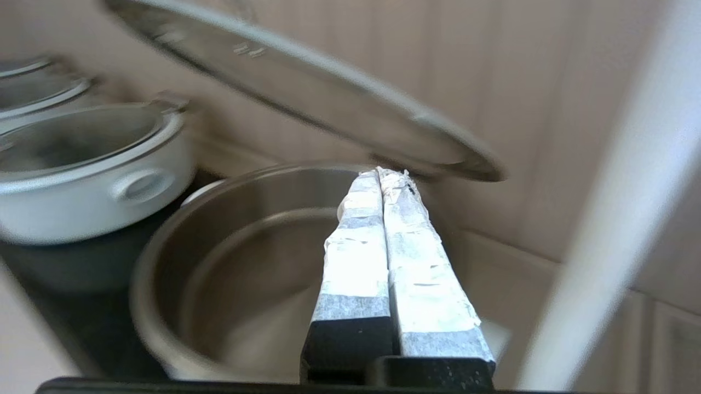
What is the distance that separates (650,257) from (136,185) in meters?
0.663

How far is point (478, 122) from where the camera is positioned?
40.6cm

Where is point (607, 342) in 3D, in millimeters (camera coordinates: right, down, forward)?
(266, 151, 361)

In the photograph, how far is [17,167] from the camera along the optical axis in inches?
19.78

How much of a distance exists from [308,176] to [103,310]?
29.7cm

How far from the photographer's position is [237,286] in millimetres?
415

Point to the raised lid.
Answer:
(306, 93)

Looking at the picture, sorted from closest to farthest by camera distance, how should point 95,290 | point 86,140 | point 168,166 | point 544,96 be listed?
point 544,96
point 95,290
point 168,166
point 86,140

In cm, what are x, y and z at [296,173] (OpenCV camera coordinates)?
(-7.5, -3.4, 47.8)

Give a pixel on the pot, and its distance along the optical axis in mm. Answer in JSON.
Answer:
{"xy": [247, 247], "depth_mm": 454}

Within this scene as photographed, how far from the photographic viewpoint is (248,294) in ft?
1.345

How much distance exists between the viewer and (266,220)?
0.481 metres

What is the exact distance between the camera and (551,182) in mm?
389

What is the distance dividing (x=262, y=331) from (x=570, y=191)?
0.369 metres

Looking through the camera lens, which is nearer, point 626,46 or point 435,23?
point 626,46

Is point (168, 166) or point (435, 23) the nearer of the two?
point (435, 23)

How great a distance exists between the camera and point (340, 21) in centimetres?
44.8

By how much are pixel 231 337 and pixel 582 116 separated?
422mm

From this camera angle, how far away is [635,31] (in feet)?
0.961
